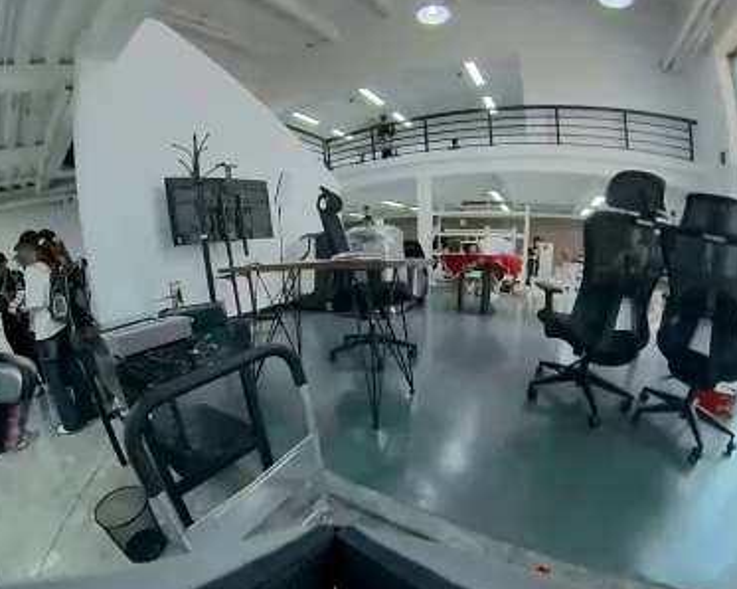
Q: How far does the spot at pixel (305, 255) sit from the spot at pixel (336, 423)?
[A] 3.2 meters [B] 1.5 meters [C] 0.7 meters [D] 0.3 meters
A: [A]
Q: Check whether the distance from the camera to the spot at pixel (425, 309) is below 3 meters.
[A] No [B] Yes
A: [A]
Q: How far does the spot at pixel (178, 370) lie from the point of view of this shot?
[A] 0.2 meters [B] 0.5 meters [C] 0.8 meters [D] 0.3 meters
A: [C]
Q: The spot at pixel (520, 307) and the spot at pixel (257, 244): which is further from the camera?
[A] the spot at pixel (257, 244) [B] the spot at pixel (520, 307)
A: [B]
